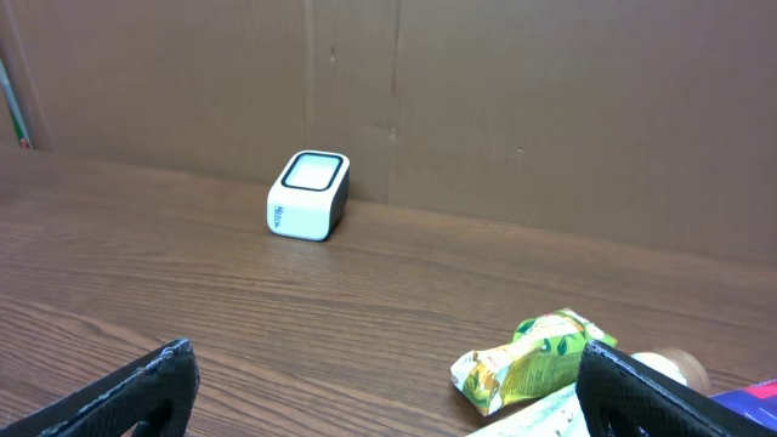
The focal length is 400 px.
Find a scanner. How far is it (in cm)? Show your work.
Position in the image: (308, 196)
Edge pixels: (271, 187), (346, 201)
Size in the image = sqrt((346 - 271)^2 + (201 - 187)^2) = 76 px
Actual size ≈ 10.8 cm
Distance from the camera = focal length * actual size / size in the image = 400 * 10.8 / 76 = 56.8 cm
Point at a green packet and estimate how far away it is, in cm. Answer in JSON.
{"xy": [532, 359], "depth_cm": 29.4}
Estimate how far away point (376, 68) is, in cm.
60.1
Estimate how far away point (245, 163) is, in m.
0.731
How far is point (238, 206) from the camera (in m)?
0.624
